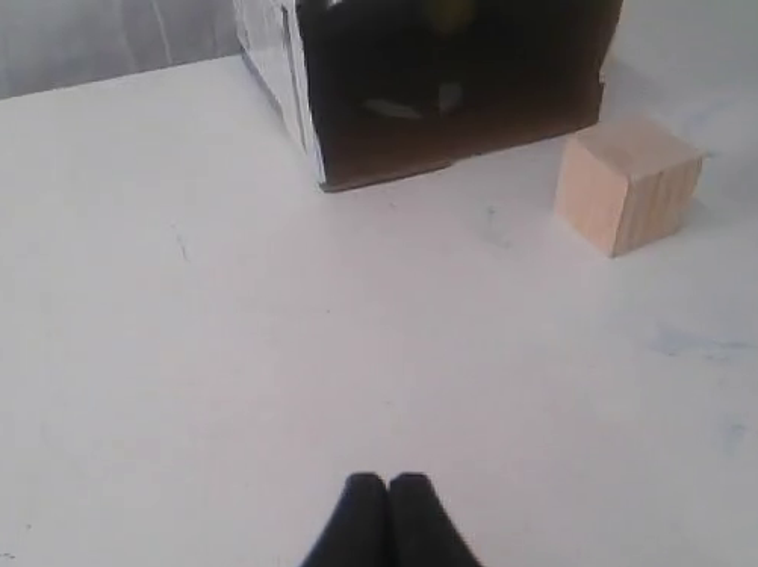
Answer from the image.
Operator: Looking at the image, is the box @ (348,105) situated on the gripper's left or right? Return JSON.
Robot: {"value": "left"}
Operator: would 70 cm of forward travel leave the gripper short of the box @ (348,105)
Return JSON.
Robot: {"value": false}
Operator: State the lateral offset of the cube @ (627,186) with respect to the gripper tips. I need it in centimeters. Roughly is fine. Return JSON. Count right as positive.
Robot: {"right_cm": 15}
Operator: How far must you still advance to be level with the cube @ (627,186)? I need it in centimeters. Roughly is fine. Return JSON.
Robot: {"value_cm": 35}
